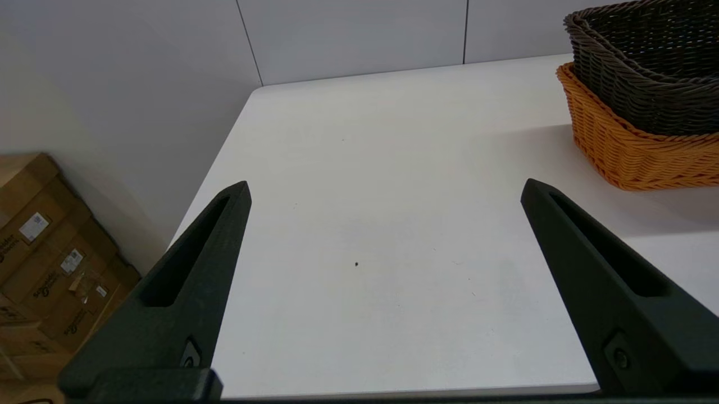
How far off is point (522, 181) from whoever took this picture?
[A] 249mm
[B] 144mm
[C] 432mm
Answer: C
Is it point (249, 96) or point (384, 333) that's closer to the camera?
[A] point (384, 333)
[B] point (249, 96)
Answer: A
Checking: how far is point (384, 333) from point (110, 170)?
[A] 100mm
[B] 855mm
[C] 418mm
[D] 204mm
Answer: B
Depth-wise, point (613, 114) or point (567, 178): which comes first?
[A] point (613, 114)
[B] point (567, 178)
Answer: A
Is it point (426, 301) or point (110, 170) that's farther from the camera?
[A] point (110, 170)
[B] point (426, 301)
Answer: A
